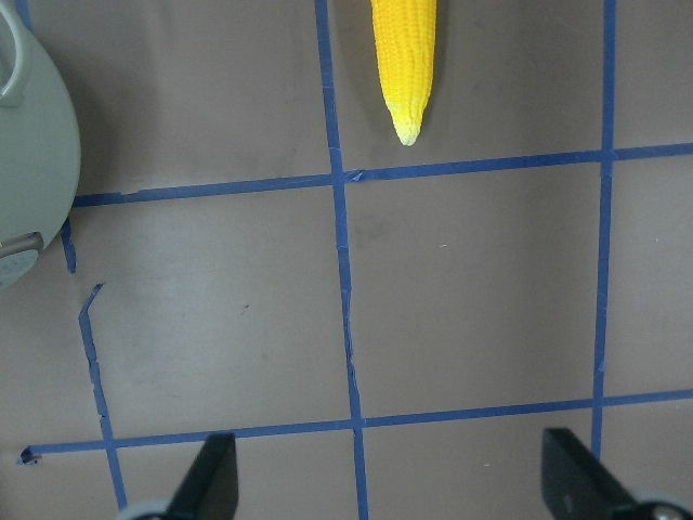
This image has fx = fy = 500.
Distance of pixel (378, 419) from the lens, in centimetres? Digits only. 49.2
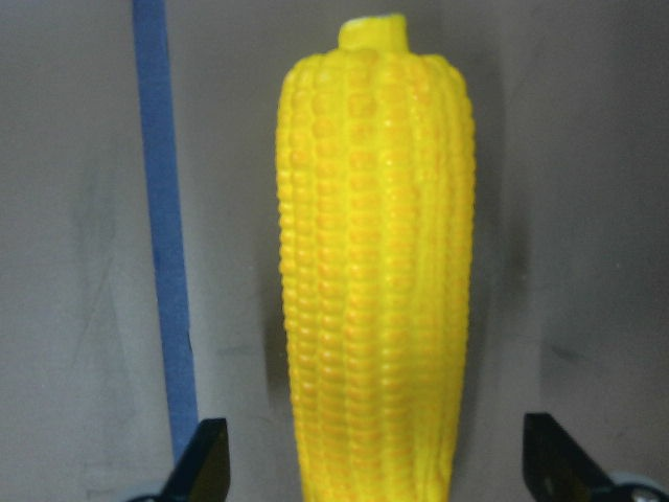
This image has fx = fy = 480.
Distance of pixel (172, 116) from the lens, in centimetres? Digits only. 14.8
